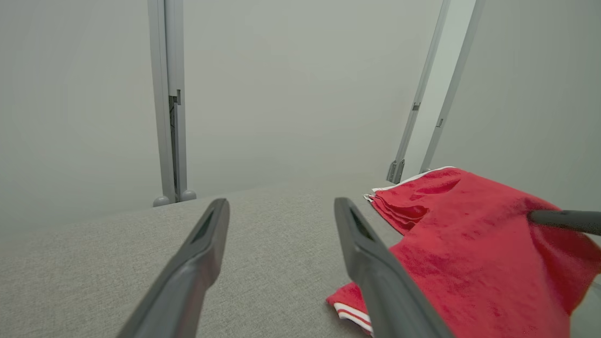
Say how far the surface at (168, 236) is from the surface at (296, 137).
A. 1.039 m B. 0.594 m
B. 0.594 m
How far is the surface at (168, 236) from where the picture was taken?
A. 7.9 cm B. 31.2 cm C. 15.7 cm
B. 31.2 cm
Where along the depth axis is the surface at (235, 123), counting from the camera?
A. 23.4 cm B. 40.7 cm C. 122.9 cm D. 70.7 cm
D. 70.7 cm
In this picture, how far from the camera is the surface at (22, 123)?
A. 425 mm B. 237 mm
A. 425 mm
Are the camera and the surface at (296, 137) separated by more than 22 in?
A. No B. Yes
B. Yes
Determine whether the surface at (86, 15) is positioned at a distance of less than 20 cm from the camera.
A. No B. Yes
A. No
